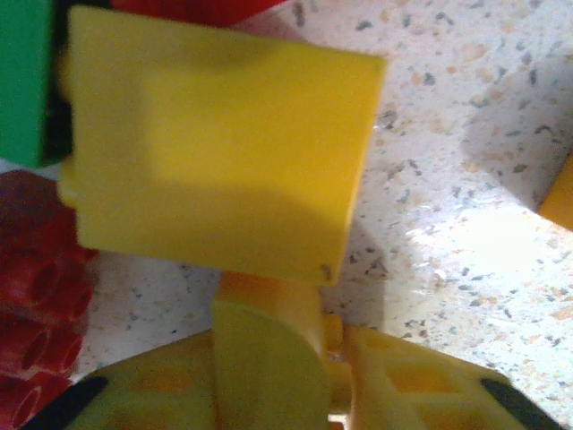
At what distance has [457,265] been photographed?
3.28 inches

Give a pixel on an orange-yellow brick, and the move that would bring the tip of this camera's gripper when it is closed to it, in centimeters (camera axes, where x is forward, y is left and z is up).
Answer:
(215, 152), offset (-4.9, 1.0, 4.2)

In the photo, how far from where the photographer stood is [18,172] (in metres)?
0.077

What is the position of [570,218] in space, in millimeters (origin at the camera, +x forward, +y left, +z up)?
(70, -57, -1)

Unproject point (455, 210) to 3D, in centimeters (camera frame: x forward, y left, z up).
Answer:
(7.9, -3.8, 0.1)

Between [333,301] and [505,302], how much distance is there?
0.043 m

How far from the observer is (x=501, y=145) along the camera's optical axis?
7.4 cm

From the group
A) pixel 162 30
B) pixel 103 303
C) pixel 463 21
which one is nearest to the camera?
pixel 162 30

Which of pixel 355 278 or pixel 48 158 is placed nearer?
pixel 48 158

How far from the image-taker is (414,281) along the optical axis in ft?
0.279

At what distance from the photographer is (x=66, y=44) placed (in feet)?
0.144

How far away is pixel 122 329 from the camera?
9.3 centimetres

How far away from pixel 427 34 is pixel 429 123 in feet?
0.056

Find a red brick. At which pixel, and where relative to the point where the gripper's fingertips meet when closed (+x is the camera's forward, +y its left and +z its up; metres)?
[36, 296], offset (-0.032, 0.046, 0.020)

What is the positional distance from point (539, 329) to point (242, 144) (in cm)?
9.2

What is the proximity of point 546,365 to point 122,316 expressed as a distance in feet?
0.372

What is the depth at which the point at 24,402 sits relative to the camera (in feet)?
0.237

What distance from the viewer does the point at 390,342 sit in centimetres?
7.7
